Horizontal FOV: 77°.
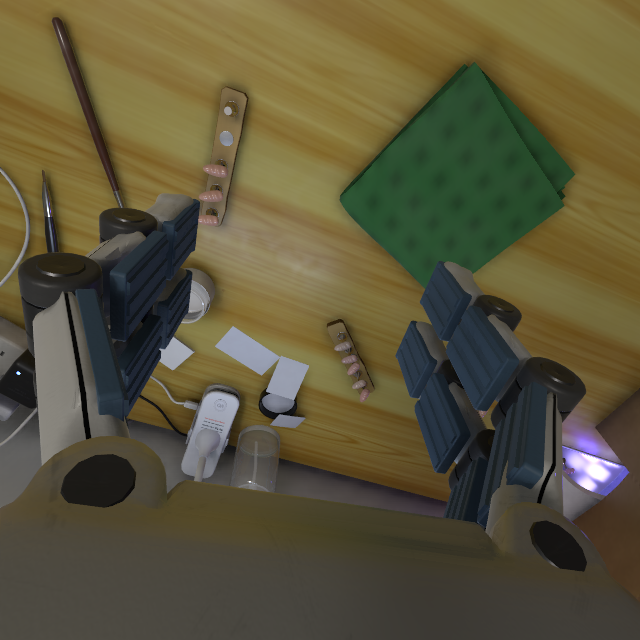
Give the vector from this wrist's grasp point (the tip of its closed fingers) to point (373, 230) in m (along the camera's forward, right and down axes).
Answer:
(0.237, 0.056, -0.080)

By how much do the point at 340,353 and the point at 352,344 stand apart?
19 millimetres

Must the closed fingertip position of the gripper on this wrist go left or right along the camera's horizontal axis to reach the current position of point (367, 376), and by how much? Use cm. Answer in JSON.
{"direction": "right", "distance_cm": 6.2}

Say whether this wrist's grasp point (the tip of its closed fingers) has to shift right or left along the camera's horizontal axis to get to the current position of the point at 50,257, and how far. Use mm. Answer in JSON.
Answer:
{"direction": "left", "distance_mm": 52}

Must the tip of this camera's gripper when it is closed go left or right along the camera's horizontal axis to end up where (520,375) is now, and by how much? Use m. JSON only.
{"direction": "right", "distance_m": 0.056}

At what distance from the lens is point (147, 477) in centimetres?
5.0

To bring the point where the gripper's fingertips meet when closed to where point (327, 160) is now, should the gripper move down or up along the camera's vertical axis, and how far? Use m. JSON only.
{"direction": "up", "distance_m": 0.138}

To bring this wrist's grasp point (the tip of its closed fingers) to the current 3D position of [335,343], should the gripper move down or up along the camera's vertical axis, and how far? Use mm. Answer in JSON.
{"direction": "down", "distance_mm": 34}

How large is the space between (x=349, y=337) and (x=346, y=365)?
4.0cm

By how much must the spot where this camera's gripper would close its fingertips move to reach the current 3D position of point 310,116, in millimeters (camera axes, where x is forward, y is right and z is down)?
(195, -4, -168)

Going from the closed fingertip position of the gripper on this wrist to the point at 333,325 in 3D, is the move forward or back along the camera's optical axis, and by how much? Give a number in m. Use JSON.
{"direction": "forward", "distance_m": 0.299}

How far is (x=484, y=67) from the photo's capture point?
0.327 m

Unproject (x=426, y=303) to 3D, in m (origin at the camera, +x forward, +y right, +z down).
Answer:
(0.156, 0.041, -0.006)

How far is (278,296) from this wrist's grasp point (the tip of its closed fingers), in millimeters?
290

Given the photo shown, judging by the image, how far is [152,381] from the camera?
49.5 cm

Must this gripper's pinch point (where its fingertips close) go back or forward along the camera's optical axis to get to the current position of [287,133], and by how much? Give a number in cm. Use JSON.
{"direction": "forward", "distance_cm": 20.1}

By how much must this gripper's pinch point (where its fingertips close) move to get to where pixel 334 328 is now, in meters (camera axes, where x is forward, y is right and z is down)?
(0.301, 0.020, 0.016)

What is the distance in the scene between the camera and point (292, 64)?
323mm

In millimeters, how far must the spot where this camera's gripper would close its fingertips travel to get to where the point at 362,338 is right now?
324

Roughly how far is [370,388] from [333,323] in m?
0.106
